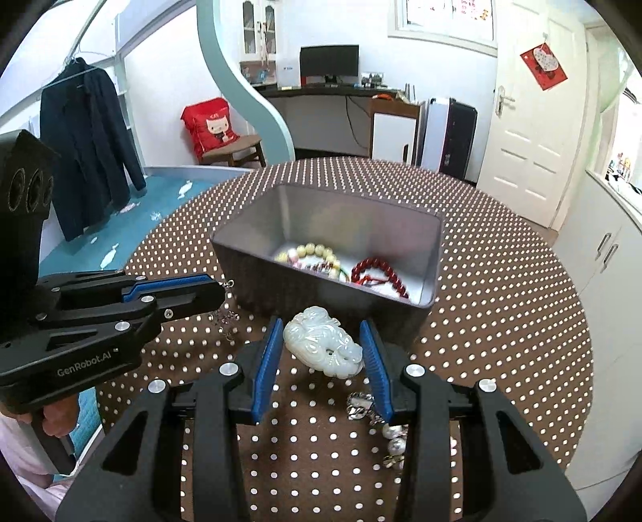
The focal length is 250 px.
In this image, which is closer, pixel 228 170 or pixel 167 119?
pixel 228 170

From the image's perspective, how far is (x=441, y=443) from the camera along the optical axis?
0.045m

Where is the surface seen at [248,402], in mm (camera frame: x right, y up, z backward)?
(-23, -44, -66)

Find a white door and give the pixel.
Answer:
(525, 133)

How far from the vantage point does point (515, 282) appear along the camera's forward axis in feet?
0.665

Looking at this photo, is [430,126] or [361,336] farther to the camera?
[430,126]

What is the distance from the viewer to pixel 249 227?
0.194 m

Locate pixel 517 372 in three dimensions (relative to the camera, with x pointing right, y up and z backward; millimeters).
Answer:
(154, -87, -134)

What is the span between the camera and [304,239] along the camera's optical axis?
247 millimetres

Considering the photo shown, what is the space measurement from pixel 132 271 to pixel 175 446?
0.258 meters

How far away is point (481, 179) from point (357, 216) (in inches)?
81.18

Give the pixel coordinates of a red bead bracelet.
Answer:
(379, 273)

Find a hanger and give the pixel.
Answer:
(73, 60)

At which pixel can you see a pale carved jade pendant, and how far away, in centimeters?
[323,346], 11.5 centimeters

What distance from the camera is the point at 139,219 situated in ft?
2.864

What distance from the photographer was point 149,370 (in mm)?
148

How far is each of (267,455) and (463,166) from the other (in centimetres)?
178.6

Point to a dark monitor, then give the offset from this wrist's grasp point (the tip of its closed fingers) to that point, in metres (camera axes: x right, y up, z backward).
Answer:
(329, 64), offset (0.071, 1.677, -1.453)

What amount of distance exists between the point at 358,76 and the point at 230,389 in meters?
2.207

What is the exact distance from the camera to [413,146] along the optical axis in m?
1.339

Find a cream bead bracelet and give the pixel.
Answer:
(311, 253)

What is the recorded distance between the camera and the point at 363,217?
20.3 centimetres

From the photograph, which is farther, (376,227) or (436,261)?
(376,227)
